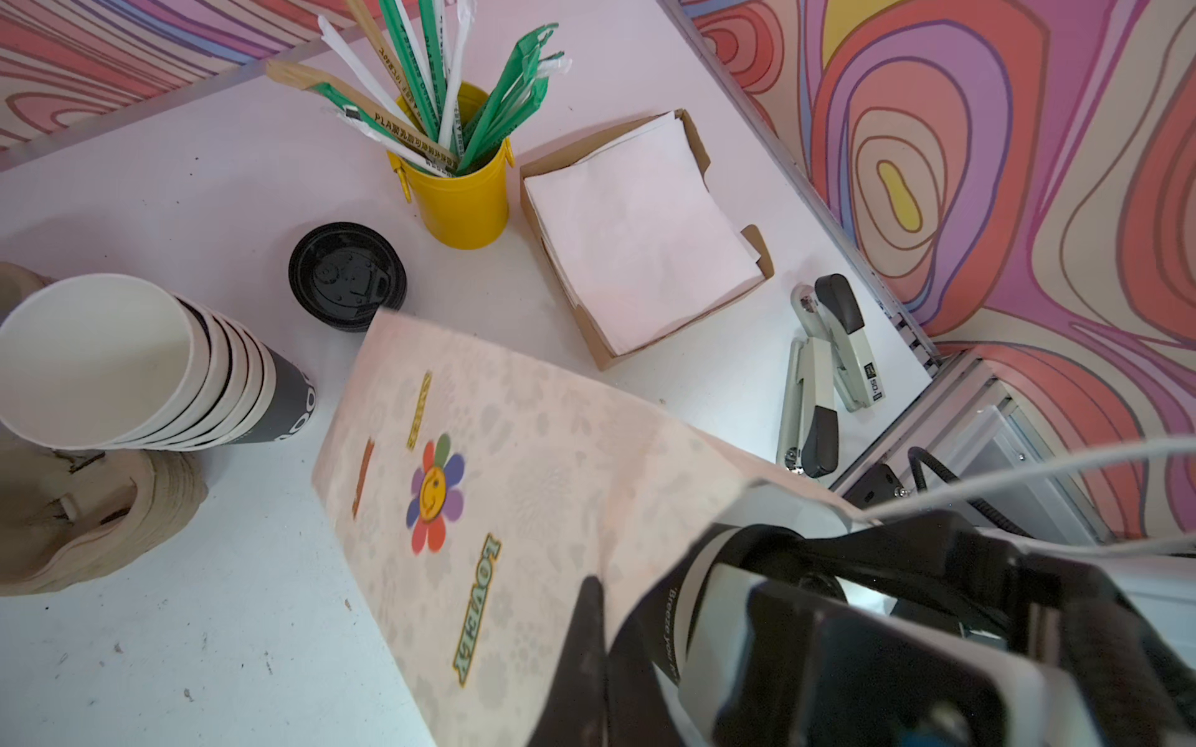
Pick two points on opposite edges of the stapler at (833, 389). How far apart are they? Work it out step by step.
Real span ≈ 20.3 cm
Opposite edges: (826, 474), (844, 276)
Apparent span = √((844 - 826)² + (474 - 276)²) = 199 px
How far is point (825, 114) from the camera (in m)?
0.55
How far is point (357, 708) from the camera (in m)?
0.35
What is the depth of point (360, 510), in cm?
19.4
